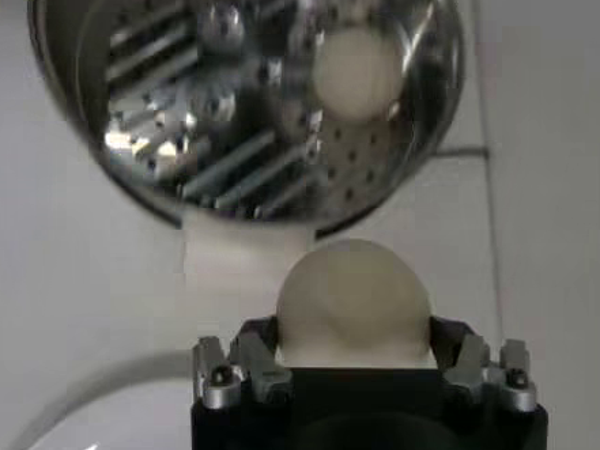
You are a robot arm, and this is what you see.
What distance is the spot at pixel (321, 135) from the camera at, in mm? Return JSON. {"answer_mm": 378}
Range to the spot at pixel (102, 215), in mm? Return JSON. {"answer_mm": 476}
How far does the spot at pixel (529, 157) lie from the point of view of this shot, in mm? Return JSON. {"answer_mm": 476}
